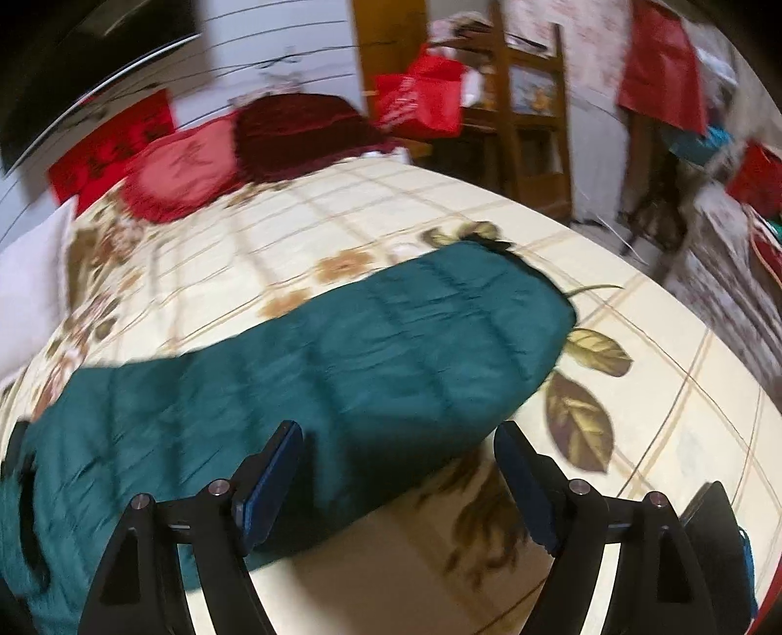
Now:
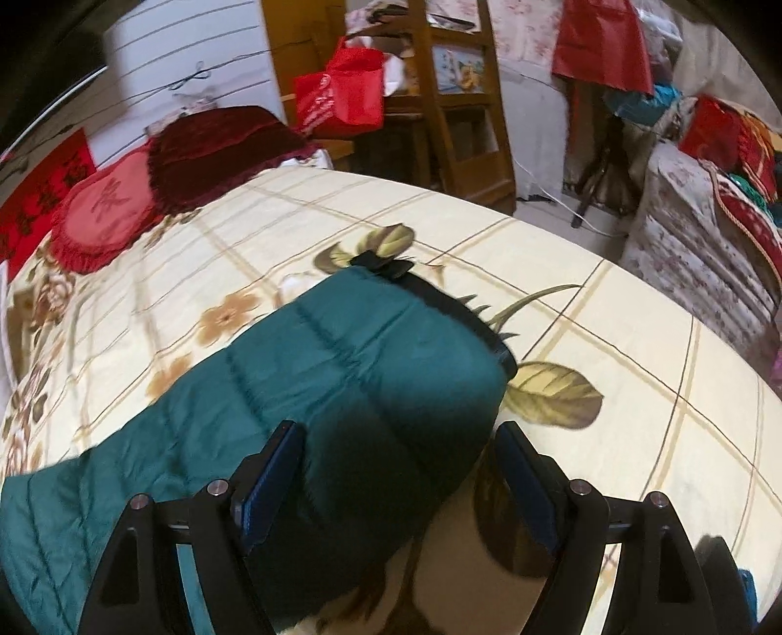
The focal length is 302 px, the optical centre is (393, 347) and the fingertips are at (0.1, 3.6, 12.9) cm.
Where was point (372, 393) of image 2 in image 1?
[486, 317]
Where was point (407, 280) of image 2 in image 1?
[507, 254]
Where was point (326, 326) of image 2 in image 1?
[449, 274]
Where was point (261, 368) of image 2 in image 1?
[397, 294]
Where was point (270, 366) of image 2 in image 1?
[405, 294]
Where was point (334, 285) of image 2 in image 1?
[452, 251]
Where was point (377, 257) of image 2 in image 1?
[480, 238]
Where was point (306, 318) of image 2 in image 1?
[431, 269]
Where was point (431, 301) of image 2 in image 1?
[526, 269]
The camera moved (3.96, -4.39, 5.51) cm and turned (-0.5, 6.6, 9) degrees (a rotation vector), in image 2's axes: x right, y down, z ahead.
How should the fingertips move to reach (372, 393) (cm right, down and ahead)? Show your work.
In image 1: (486, 317)
Lens distortion: small
Without the rotation = (486, 317) rotated by (0.5, -6.6, -9) degrees = (443, 304)
Shift in y = 304 - 393 = -89 px
Pixels from centre = 304 - 347 = -43 px
Depth = (focal length · move down - pixels from centre · move ahead) / shift = (302 · (-4.39) - (-43) · 5.51) / (-89) = (-1325.78 - (-236.93)) / (-89) = -1088.85 / (-89) = 12.2 cm
Right of the camera = (x - centre x) · depth / focal length = (372 - 393) · 12.2 / 302 = -0.8 cm
Down from the camera = (y - centre y) · depth / focal length = (393 - 347) · 12.2 / 302 = 1.9 cm
From the fingertips = (right, down, depth) - fingertips = (-0.8, 1.9, 12.2) - (0.1, 3.6, 12.9) = (-0.9, -1.7, -0.7) cm
Between the fingers? no
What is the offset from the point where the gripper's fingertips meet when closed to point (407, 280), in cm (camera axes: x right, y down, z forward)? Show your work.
In image 1: (507, 254)
Lens distortion: too large to triangulate
Estimated depth ≈ 14.7 cm
Right of the camera = (x - centre x) · depth / focal length = (407 - 393) · 14.7 / 302 = 0.7 cm
Down from the camera = (y - centre y) · depth / focal length = (280 - 347) · 14.7 / 302 = -3.3 cm
From the fingertips = (right, down, depth) - fingertips = (0.7, -3.3, 14.7) - (0.1, 3.6, 12.9) = (0.6, -6.9, 1.8) cm
Between the fingers? no
